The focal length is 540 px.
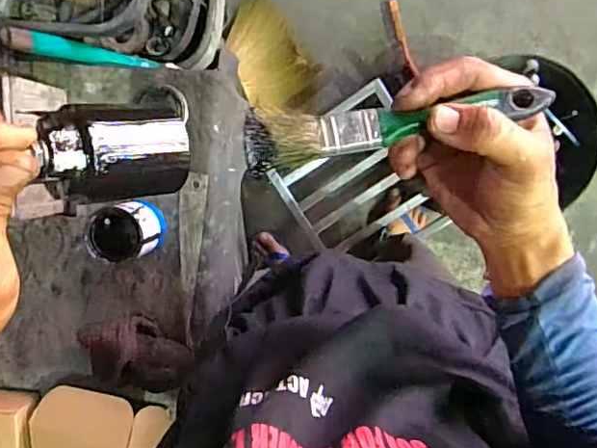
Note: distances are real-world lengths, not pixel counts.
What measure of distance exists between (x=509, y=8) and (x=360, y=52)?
1.216 ft

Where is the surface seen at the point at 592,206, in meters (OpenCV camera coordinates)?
(0.744, -0.041, 1.364)

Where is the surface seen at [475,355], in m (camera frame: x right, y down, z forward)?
(0.162, 0.120, 0.486)

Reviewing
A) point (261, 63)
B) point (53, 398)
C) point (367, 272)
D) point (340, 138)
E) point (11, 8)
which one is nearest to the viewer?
point (340, 138)

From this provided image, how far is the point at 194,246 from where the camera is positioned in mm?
866

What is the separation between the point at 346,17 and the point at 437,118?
1.160 metres

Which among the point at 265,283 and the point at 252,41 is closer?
the point at 265,283

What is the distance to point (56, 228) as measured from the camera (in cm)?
88.7

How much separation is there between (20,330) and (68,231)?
0.203 m

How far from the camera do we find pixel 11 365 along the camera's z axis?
0.933 metres

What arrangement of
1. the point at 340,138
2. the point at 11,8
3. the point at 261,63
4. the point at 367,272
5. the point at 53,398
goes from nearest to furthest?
the point at 340,138 → the point at 367,272 → the point at 11,8 → the point at 53,398 → the point at 261,63

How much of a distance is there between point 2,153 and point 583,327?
1.140 feet

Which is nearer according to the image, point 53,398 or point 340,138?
point 340,138

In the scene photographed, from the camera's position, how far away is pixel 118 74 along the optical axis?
0.851 meters

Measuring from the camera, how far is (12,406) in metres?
0.878

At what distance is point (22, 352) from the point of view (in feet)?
3.052

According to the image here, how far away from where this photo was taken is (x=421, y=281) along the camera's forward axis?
1.864 feet

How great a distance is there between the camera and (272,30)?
4.513 feet

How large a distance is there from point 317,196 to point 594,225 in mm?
730

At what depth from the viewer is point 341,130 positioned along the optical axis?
0.311m

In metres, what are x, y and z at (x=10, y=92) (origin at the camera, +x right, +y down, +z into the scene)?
(-0.376, -0.169, 0.729)

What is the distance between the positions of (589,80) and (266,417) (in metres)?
1.327

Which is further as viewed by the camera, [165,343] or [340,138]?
[165,343]
